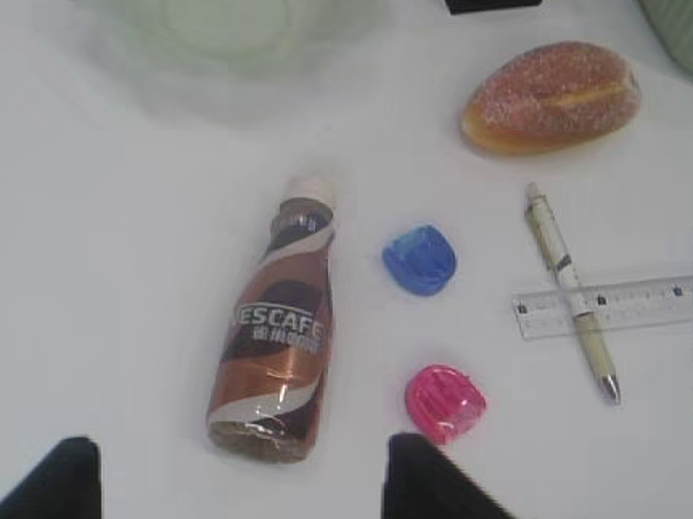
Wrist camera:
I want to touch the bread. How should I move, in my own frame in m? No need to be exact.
Right: 0.20 meters, then up: 0.01 meters, then forward: 0.39 meters.

